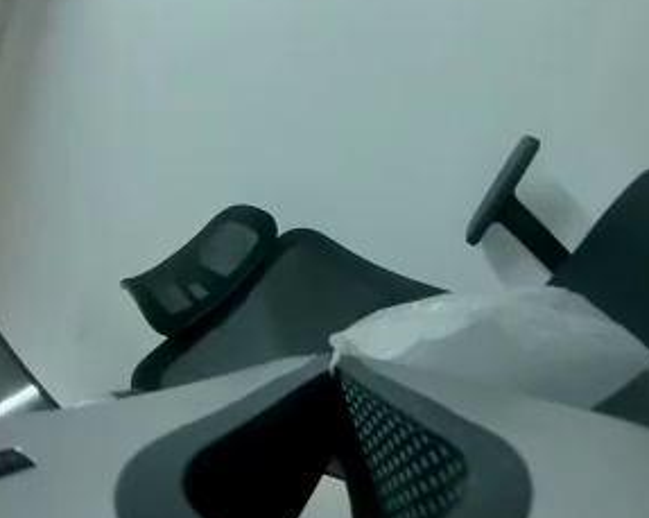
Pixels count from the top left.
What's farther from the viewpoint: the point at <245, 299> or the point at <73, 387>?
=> The point at <73, 387>
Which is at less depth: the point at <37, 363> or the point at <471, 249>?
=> The point at <471, 249>
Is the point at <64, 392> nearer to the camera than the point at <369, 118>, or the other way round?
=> The point at <369, 118>
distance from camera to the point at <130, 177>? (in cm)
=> 94.7 cm
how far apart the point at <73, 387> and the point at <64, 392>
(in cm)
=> 13.1 cm
